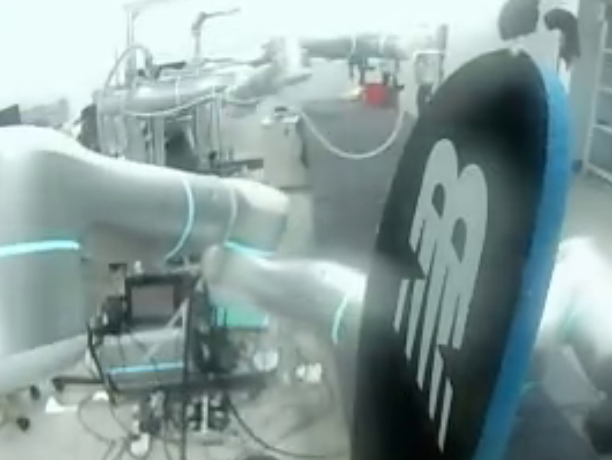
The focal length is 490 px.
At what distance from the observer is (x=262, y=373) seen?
77.53 inches

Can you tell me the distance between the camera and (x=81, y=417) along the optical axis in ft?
6.388

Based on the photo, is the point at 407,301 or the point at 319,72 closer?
the point at 407,301

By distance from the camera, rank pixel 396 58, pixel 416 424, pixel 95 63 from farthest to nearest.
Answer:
pixel 95 63
pixel 396 58
pixel 416 424

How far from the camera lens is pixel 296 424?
1763 mm

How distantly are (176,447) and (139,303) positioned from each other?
0.598 metres

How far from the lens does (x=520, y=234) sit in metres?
0.079

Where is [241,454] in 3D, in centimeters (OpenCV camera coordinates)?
(-27.0, 79.3, 165.7)

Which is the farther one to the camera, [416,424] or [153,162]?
[153,162]

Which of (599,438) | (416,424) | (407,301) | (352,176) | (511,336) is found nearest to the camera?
(511,336)

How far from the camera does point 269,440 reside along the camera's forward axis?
5.588 feet

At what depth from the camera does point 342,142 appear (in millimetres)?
2879

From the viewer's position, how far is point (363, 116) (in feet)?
11.804

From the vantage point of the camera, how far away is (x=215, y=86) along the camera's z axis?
1.703 metres

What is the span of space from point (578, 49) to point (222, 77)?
417.5cm

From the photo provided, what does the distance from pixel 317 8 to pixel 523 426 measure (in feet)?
14.087

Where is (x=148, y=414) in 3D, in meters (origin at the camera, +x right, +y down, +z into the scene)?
(-0.691, 0.711, 1.873)

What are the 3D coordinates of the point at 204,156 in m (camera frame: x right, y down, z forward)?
(-0.823, -0.605, 3.832)

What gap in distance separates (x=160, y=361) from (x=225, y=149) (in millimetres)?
2849

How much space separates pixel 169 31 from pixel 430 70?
2880mm

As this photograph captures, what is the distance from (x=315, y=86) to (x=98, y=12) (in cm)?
221.2

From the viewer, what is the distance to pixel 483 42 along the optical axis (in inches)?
172.84

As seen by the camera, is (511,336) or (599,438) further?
(599,438)
